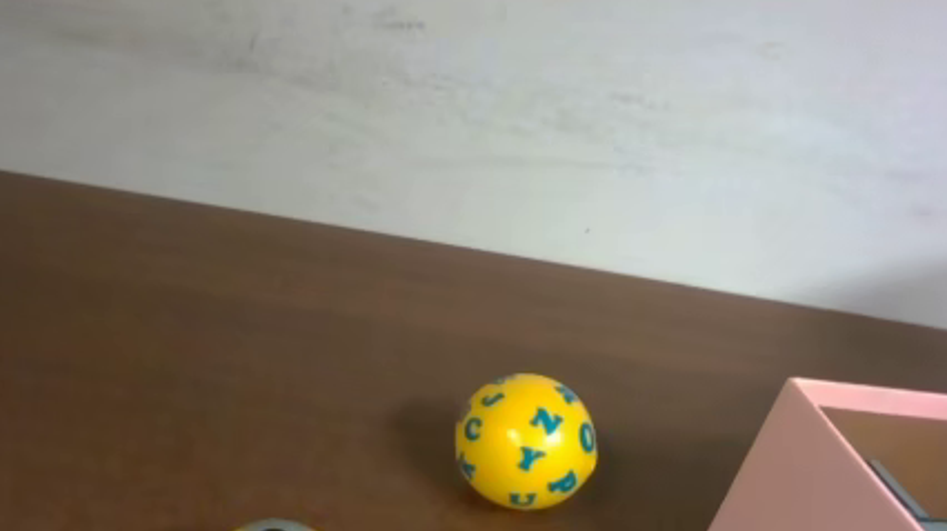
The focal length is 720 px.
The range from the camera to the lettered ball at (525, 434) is 0.32 m.
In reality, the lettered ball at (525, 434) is 0.06 m wide.
